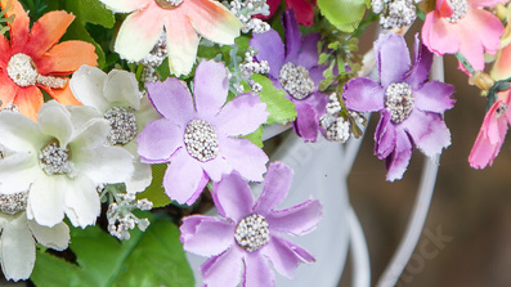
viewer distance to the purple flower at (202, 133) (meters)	0.443
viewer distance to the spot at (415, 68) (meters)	0.475
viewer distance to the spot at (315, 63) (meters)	0.490
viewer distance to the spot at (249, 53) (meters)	0.470
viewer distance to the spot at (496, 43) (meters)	0.479
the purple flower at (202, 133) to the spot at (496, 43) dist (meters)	0.093
